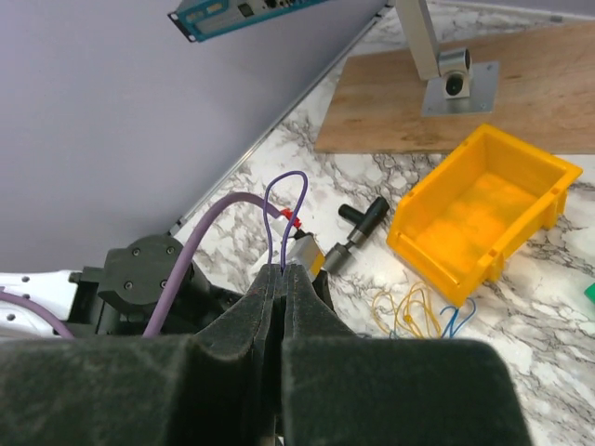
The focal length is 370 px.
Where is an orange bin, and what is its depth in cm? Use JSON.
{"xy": [498, 190], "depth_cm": 46.2}
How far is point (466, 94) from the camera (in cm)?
52.2
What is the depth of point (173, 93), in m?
0.628
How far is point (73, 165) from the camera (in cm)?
59.4
